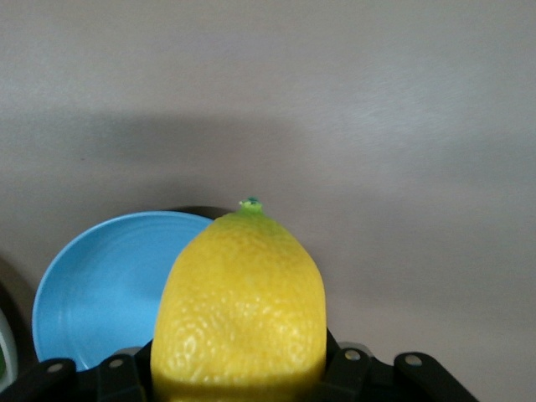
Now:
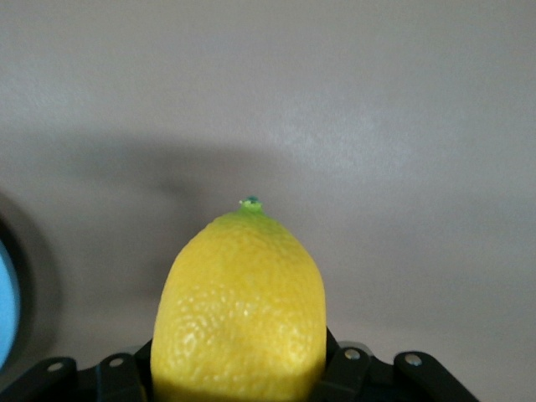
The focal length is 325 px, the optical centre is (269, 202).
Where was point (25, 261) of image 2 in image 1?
hidden
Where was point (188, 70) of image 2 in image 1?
[479, 80]
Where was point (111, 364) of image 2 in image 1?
on the gripper
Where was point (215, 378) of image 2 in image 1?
moved
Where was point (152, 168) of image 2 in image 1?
[433, 189]
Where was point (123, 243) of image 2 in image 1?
[398, 267]
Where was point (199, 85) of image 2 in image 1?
[491, 95]
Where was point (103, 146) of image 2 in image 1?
[383, 169]
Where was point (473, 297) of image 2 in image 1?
out of view
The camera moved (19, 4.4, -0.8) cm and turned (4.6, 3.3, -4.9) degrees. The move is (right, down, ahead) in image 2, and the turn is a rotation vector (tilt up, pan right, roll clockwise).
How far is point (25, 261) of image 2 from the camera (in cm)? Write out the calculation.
Same point in image 1: hidden, so can't triangulate
Depth by eye ≈ 25.0 cm
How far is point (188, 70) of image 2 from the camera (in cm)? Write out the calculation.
Same point in image 1: (479, 80)
Lens distortion: small
Without the rotation = (479, 80) rotated by (-4.6, -3.3, 4.9) degrees = (457, 129)
Shift in x = 457 − 188 = 269 px
Pixels from centre = 457 − 269 = 188 px
Depth = (focal length × move right − pixels from centre × move ahead) / shift = (325 × 19 − 188 × (-0.8)) / 269 = (6175 − (-150.4)) / 269 = 6325.4 / 269 = 23.5 cm
